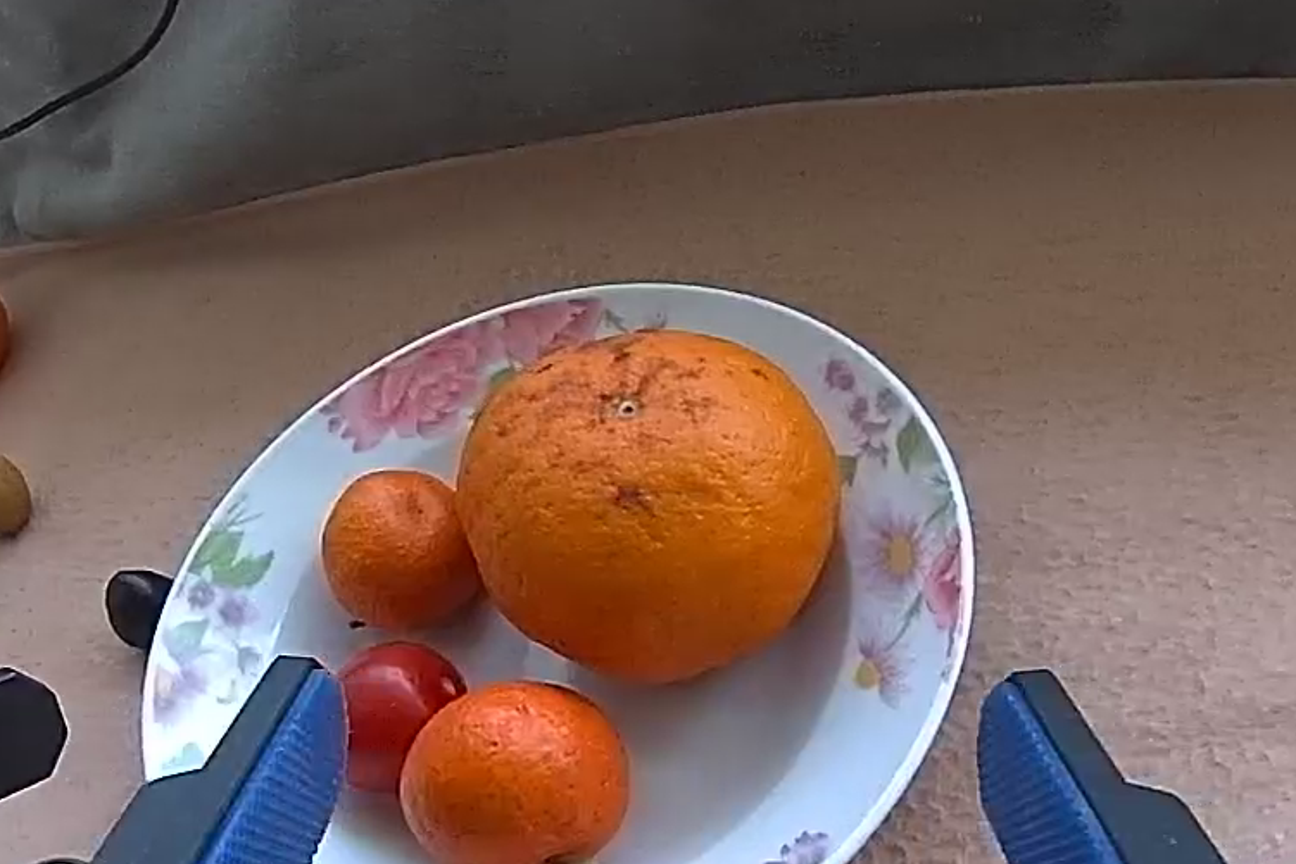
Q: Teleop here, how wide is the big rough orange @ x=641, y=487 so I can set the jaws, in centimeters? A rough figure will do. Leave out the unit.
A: 7
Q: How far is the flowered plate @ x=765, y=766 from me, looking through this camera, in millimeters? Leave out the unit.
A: 184
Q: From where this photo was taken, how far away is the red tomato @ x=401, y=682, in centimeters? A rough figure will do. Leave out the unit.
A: 20
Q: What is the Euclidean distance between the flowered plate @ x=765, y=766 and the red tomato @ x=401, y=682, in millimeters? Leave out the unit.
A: 72
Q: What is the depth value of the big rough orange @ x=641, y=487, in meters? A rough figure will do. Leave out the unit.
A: 0.18
